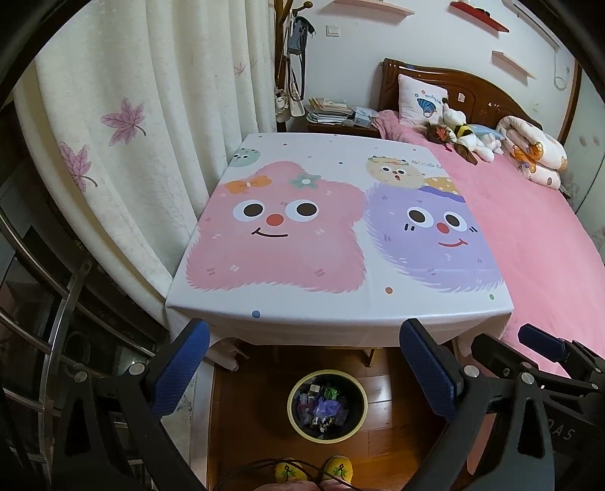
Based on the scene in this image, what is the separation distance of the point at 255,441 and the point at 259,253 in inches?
30.42

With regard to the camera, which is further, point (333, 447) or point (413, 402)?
point (413, 402)

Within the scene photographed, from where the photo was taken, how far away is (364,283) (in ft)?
1.208

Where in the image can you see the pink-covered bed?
(529, 234)

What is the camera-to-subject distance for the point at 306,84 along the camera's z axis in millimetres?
1289

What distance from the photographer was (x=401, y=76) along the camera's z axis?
107.5 cm

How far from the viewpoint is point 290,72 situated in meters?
1.017

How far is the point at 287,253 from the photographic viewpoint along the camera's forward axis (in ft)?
1.336

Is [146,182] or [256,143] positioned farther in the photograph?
[256,143]

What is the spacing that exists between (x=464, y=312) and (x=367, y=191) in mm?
341

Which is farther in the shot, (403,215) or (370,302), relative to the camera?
(403,215)

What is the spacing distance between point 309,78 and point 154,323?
1640 mm

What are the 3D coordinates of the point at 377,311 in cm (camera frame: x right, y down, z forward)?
(11.7, 8.6, 33.8)

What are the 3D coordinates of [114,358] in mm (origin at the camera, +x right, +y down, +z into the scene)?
(-623, 343, 531)

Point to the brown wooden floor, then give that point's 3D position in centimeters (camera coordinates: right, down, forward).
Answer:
(382, 393), at (33.1, 56.4, 79.5)

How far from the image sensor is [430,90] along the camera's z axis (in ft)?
3.513

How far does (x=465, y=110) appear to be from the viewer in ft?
3.895

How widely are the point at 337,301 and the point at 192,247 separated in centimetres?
29.0

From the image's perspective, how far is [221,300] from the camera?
1.155ft
